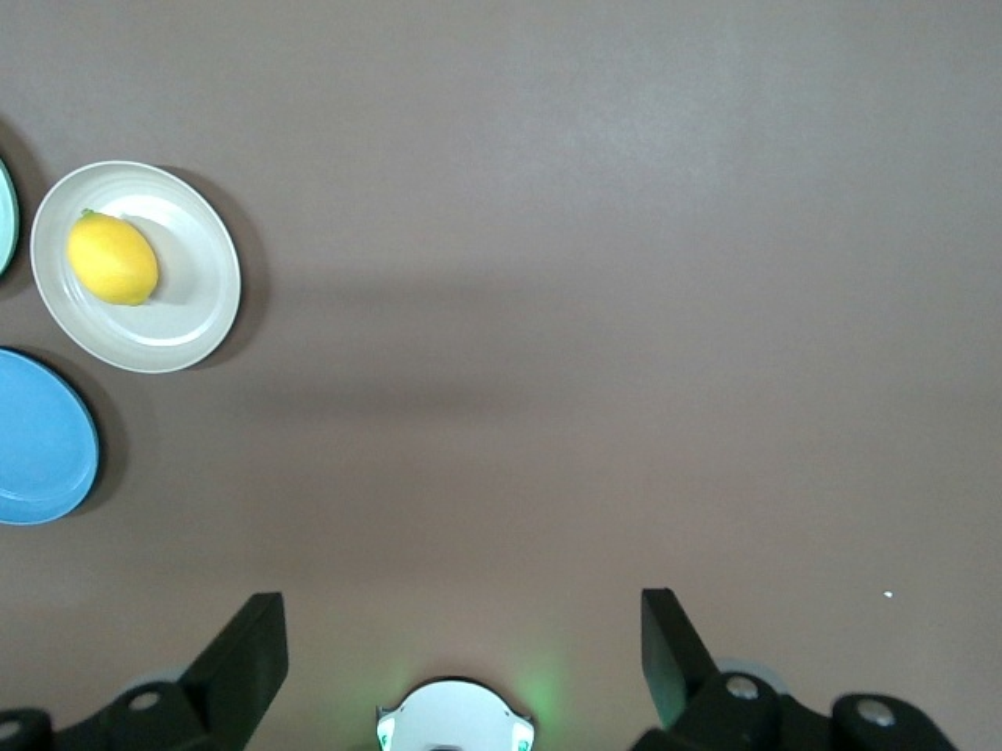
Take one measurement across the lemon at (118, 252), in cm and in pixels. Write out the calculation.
Actual span ≈ 6.8 cm
Edge pixels: (85, 287), (140, 231)
Apparent span = √((140 − 85)² + (287 − 231)²) = 78 px
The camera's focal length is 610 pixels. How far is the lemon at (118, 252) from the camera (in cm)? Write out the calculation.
Distance = focal length × actual span ÷ apparent span = 610 × 6.8 ÷ 78 = 53.2 cm
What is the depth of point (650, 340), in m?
0.58
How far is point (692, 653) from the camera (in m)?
0.12
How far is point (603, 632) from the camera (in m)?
0.68
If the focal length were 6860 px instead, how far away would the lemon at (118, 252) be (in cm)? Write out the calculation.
Distance = focal length × actual span ÷ apparent span = 6860 × 6.8 ÷ 78 = 598.1 cm
